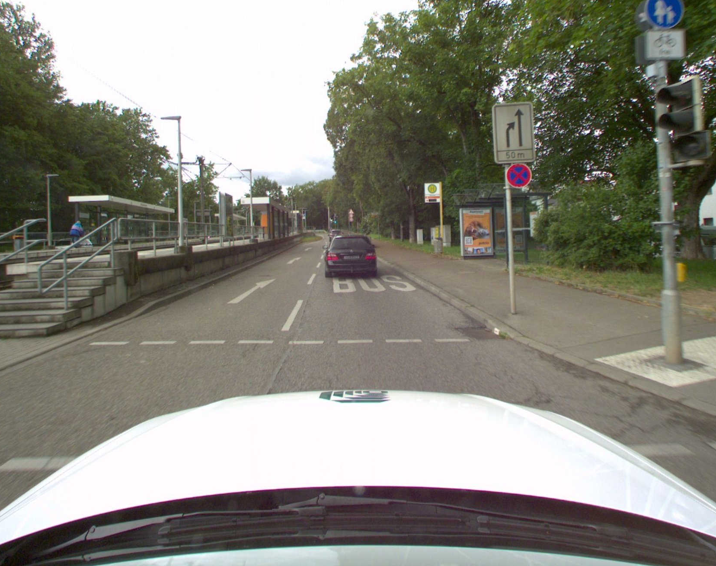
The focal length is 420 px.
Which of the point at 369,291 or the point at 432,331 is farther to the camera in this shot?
the point at 369,291

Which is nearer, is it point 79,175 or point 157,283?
point 157,283

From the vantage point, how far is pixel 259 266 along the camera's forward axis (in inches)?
758

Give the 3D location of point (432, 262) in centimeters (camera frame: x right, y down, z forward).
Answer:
(307, -87, 1751)

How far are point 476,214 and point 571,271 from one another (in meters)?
6.74

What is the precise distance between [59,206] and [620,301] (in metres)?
39.5

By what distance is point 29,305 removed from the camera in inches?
277

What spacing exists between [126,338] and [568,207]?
34.4 ft

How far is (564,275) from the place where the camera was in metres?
10.8

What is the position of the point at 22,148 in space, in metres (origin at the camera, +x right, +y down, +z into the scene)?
(-24.60, -9.69, 29.15)

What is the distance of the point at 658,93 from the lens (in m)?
4.30

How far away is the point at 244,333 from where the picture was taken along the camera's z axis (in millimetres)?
6634

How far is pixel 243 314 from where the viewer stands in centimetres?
812

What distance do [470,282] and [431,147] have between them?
12291 mm

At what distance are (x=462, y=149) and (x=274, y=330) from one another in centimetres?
1821

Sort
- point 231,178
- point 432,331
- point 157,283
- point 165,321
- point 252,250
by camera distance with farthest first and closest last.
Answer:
point 231,178 → point 252,250 → point 157,283 → point 165,321 → point 432,331

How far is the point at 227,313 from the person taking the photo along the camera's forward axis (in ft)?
27.4

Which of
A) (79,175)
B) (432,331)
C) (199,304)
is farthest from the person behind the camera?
(79,175)

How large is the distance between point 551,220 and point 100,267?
11.7 metres

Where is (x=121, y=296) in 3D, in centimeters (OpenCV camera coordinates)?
(-480, 24, 847)

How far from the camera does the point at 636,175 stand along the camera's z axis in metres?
11.0

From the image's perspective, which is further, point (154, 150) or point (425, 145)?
point (154, 150)

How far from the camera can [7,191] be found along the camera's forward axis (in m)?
33.7
